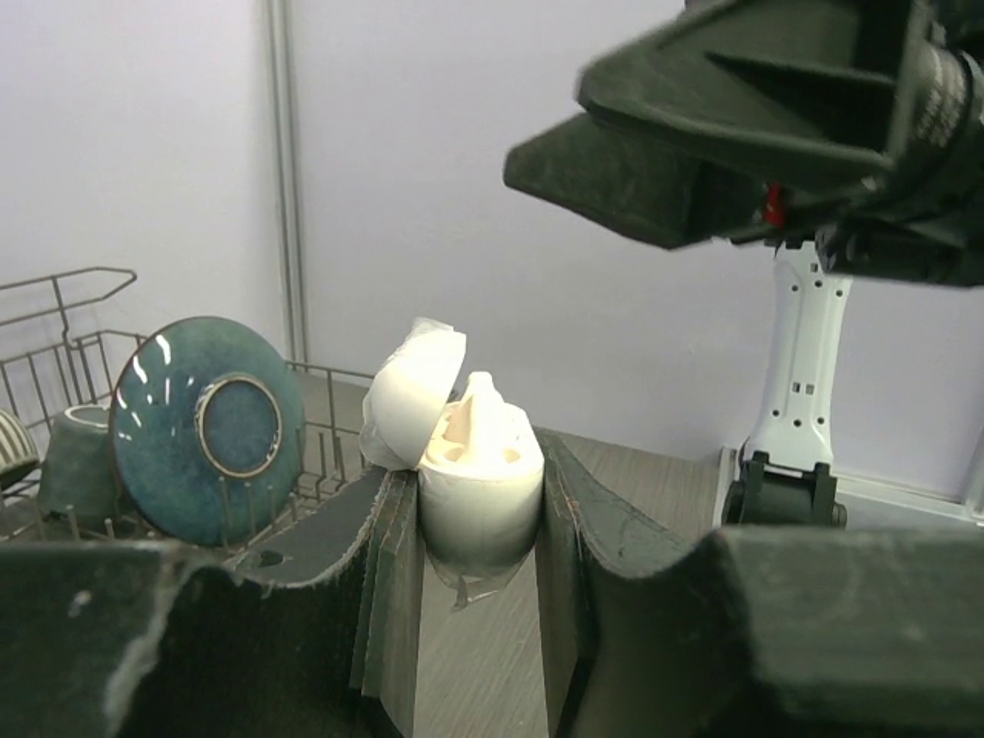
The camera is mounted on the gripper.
[INFO] the white pod at pixel (483, 457) grasp width (centimeters): 2
[INFO] the white pod at pixel (483, 457) range from camera (centimeters): 11
[INFO] length (the white pod at pixel (483, 457)) (centimeters): 4
[INFO] the white pod at pixel (483, 457) ↔ the dish rack at pixel (73, 369) distance (centimeters): 75
